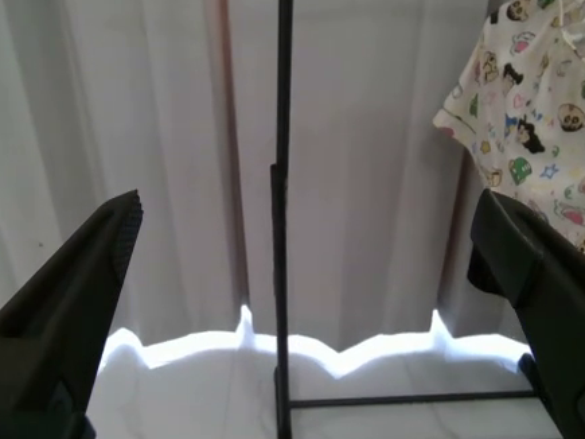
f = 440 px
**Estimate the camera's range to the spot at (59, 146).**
1.01m

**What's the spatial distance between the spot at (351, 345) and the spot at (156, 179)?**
0.78m

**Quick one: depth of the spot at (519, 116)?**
0.76m

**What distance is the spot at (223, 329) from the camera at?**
1.41m

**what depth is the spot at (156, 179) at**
1.10m

